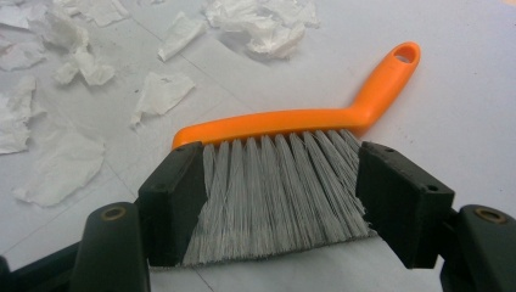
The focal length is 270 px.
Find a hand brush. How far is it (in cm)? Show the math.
Position in the image: (246, 196)
Opposite edges: (267, 111), (319, 246)
Size in pixels = √((319 − 267)² + (246 − 111)²) = 145 px
Physical size ≈ 7.8 cm
Distance = focal length × physical size / size in pixels = 270 × 7.8 / 145 = 14.5 cm
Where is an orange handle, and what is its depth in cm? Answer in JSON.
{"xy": [355, 118], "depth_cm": 16.1}
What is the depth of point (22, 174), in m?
0.147
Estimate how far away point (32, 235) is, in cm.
13.0
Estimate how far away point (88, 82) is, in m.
0.186
